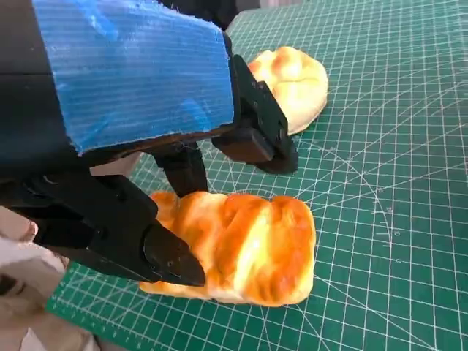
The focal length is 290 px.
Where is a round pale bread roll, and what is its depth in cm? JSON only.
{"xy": [296, 78], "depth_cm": 21.3}
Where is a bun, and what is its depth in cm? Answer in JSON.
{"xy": [252, 243], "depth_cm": 13.2}
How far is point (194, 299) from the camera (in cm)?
17.0
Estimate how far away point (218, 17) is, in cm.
111.0
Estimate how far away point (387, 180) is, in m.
0.184
